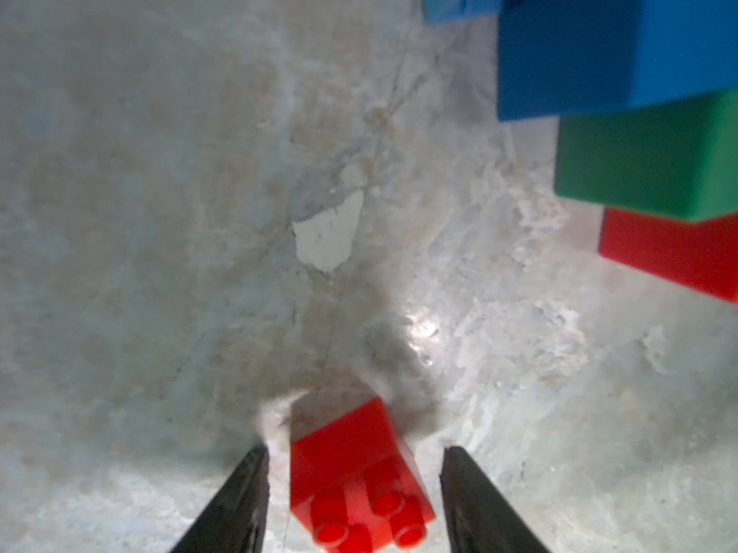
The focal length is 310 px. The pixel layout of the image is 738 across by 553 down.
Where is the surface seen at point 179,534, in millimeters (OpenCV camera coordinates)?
(-62, 79, 97)

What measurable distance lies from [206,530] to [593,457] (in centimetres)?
14.3

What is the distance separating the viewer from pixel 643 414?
12.5 cm

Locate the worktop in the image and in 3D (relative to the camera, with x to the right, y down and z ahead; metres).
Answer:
[109, 239], at (-0.056, -0.007, 0.064)

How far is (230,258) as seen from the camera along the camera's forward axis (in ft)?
0.233

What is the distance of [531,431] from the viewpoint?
115mm

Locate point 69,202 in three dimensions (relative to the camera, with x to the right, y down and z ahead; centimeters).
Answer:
(-6.1, -1.4, 6.0)

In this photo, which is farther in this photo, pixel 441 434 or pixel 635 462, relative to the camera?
pixel 635 462

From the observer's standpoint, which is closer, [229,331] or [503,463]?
[229,331]

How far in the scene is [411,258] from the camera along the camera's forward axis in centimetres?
8.1

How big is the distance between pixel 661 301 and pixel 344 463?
0.366ft

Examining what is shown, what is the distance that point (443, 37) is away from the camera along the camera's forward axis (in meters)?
0.065

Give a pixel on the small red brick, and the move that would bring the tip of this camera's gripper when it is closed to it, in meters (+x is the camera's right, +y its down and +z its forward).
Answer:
[358,483], offset (0.002, -0.001, -0.013)

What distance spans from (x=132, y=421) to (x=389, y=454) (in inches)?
2.74

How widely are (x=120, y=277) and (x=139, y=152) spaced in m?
0.026

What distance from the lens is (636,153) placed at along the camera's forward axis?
0.061 meters

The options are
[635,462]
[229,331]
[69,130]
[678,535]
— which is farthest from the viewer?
[678,535]

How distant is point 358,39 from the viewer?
0.204 ft

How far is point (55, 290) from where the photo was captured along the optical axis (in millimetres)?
65
